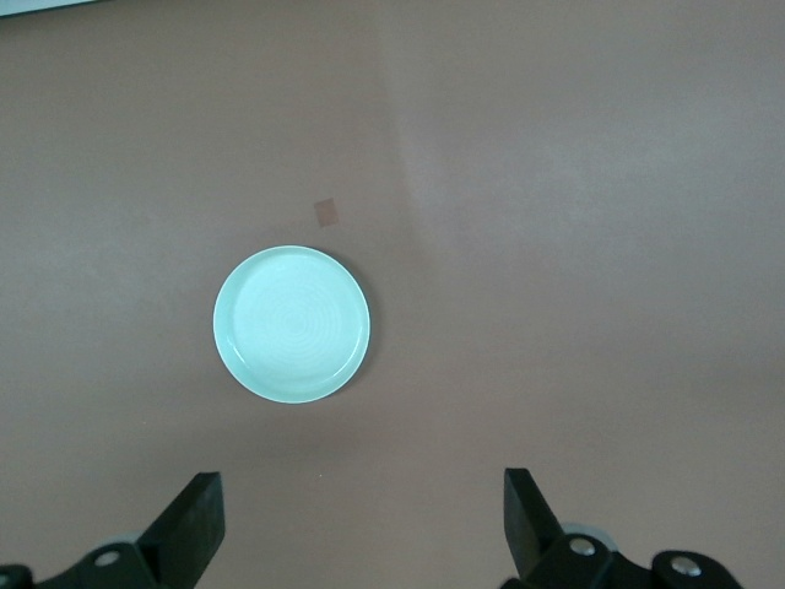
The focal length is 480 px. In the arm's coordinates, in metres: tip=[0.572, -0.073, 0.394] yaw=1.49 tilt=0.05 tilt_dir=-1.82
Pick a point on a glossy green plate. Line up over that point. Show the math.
Glossy green plate: pixel (290, 318)
Where the gripper would land: (405, 325)
Gap right in the picture ≈ -0.137 m
Gap up in the picture ≈ 0.010 m
Picture right, in the arm's axes = (cos(yaw), sin(yaw)) = (cos(1.49), sin(1.49)) = (0.081, 0.997)
Picture up, in the arm's axes = (-sin(yaw), cos(yaw)) = (-0.997, 0.081)
Move = gap right * picture right + gap up * picture up = -0.137 * (0.081, 0.997) + 0.010 * (-0.997, 0.081) = (-0.021, -0.136) m
Goal = tip + move = (0.572, -0.073) + (-0.021, -0.136) = (0.551, -0.209) m
Length of the move = sqrt((-0.021)^2 + (-0.136)^2) = 0.138 m
Lined up already (within 0.02 m)? 0.138 >= 0.02, so no
